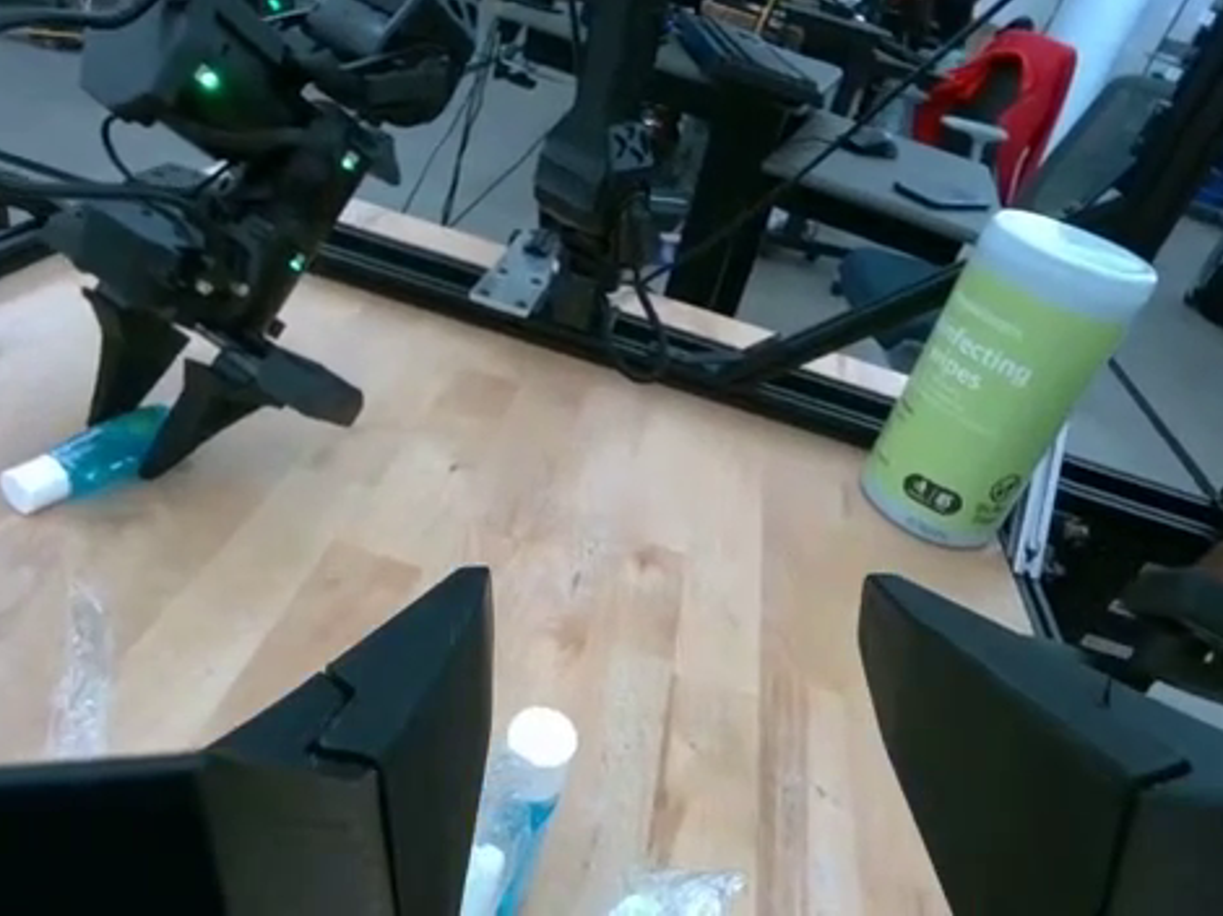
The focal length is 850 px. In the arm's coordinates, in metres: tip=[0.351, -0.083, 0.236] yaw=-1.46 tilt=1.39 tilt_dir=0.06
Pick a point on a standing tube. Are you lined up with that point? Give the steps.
Standing tube: pixel (526, 787)
Where the gripper would land if lowered straight down: below the image
Gap right in the image ≈ 0.006 m
Gap up in the image ≈ 0.094 m
Image right, in the arm's axes = (cos(yaw), sin(yaw)) = (cos(-1.46), sin(-1.46)) = (0.111, -0.994)
Image up, in the arm's axes = (-sin(yaw), cos(yaw)) = (0.994, 0.111)
Move = gap right × image right + gap up × image up = 0.006 × (0.111, -0.994) + 0.094 × (0.994, 0.111) = (0.094, 0.004) m
Target = tip + move = (0.351, -0.083) + (0.094, 0.004) = (0.445, -0.079) m
Length of the move = √(0.094² + 0.004²) = 0.094 m
Lined up (within 0.02 m)? 0.094 ≥ 0.02, so no
